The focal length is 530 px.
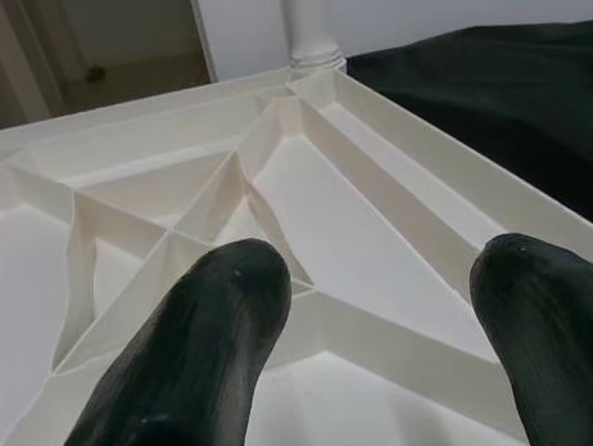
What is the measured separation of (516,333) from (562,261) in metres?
0.015

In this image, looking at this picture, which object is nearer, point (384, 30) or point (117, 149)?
point (117, 149)

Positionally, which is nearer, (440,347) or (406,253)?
(440,347)

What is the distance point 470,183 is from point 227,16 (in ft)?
1.078

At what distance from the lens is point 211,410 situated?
0.203 feet

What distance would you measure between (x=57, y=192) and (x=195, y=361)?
0.295m

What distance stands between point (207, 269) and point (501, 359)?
53mm

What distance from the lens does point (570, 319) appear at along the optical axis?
0.067 metres

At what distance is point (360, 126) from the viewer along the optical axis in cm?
37.6

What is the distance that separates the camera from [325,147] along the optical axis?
0.350m

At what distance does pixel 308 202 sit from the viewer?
0.296 meters

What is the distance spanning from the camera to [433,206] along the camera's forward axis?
0.262 m

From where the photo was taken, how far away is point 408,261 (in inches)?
9.23

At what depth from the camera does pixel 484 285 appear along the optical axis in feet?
0.305

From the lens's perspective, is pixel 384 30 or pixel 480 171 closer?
pixel 480 171

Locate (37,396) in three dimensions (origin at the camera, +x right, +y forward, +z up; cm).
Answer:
(-8.3, 17.3, -5.6)

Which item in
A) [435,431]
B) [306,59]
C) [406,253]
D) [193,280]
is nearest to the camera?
[193,280]

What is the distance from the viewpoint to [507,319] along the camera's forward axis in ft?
0.281

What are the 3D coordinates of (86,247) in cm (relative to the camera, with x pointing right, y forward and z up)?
(-11.1, 28.7, -1.3)

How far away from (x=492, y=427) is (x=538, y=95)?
0.909ft

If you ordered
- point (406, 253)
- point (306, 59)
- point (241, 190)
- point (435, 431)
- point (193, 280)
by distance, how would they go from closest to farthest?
point (193, 280) < point (435, 431) < point (406, 253) < point (241, 190) < point (306, 59)

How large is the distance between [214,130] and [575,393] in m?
0.363

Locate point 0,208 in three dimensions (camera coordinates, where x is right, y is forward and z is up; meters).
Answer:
(-0.189, 0.350, 0.009)
